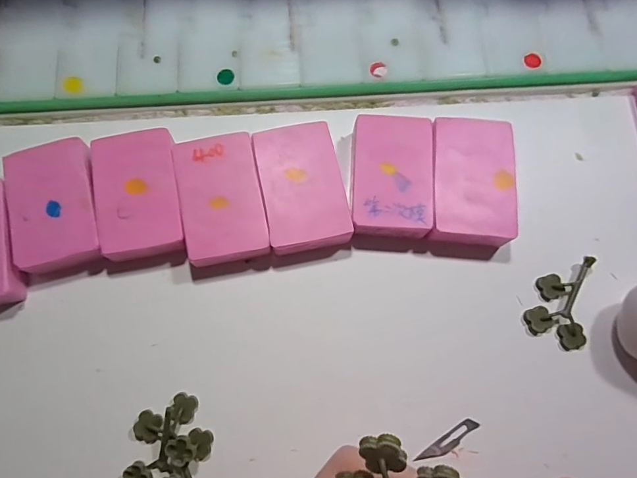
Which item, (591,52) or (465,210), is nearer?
(465,210)

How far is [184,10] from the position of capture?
267 mm

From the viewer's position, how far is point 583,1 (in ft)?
0.932

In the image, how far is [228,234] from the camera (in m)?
0.215

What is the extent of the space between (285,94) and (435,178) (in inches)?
4.21

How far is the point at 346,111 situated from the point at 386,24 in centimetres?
6.3

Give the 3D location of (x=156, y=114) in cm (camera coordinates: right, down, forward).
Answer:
(-10.3, -7.8, 25.4)

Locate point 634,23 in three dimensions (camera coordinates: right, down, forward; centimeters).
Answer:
(20.0, -13.6, 28.2)

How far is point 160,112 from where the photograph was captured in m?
0.255

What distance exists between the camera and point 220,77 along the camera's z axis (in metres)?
0.254

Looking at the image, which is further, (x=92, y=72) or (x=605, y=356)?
(x=92, y=72)

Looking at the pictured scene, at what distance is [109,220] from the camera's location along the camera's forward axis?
21.1 centimetres

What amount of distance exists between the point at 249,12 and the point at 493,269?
0.221 metres

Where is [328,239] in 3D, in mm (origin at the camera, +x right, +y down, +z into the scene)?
(5, 1, 221)

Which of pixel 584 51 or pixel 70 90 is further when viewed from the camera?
pixel 584 51

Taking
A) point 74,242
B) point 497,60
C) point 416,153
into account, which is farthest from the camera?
point 497,60

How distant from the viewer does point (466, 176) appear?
0.232 meters

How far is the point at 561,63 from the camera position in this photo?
0.275 m

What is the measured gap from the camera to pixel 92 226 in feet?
0.688

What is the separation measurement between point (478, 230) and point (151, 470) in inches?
8.22

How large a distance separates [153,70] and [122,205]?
0.095 m

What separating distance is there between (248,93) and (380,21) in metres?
0.098

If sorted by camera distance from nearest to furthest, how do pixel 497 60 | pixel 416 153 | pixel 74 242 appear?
1. pixel 74 242
2. pixel 416 153
3. pixel 497 60
